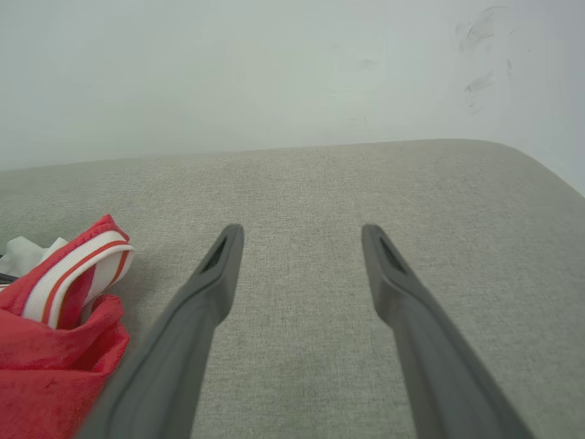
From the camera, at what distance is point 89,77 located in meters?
0.517

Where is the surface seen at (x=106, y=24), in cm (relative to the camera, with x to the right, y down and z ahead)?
(-30.1, -31.6, 46.9)

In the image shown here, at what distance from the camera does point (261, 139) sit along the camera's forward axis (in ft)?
1.937

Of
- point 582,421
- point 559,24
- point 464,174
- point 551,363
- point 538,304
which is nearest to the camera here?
point 582,421

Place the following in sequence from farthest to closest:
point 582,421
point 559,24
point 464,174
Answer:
point 559,24 → point 464,174 → point 582,421

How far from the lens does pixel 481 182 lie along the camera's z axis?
31.8 centimetres

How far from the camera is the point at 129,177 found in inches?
14.64

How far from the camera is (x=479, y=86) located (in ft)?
1.738

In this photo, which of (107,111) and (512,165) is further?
(107,111)

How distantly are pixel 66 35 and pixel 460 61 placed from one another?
672mm

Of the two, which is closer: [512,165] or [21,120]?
[512,165]

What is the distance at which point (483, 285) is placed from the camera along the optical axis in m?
0.213

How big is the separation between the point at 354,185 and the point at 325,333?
175mm

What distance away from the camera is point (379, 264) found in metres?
0.086

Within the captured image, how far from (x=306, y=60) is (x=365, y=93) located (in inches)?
4.89

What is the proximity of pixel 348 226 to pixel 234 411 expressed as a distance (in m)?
0.166

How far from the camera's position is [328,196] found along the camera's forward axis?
1.000 feet

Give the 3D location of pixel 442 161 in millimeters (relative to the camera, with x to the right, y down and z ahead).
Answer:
(184, -71, 357)

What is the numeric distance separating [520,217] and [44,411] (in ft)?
1.215

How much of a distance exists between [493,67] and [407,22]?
0.605 feet

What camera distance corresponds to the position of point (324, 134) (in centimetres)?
58.5

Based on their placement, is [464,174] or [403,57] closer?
[464,174]

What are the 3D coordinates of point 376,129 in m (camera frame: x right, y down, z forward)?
(0.166, -0.178, 0.579)
